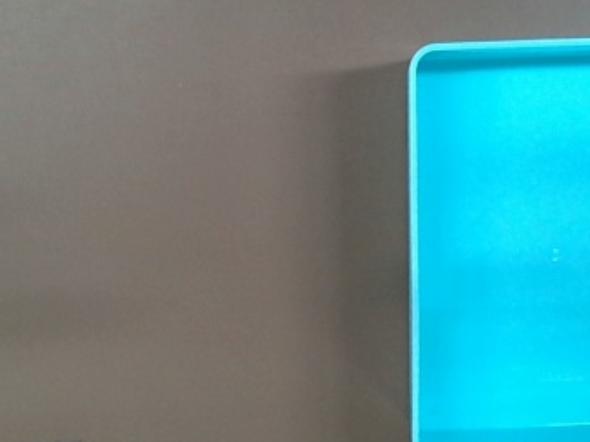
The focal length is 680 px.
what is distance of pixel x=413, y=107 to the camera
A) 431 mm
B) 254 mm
A
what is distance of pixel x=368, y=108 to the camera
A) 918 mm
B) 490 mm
B
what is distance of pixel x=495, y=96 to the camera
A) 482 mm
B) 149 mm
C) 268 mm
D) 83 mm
A
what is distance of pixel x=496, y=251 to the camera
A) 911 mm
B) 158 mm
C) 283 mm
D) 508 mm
D
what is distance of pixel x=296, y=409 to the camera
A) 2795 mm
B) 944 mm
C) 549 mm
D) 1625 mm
C
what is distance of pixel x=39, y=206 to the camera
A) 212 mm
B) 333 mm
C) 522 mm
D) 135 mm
C
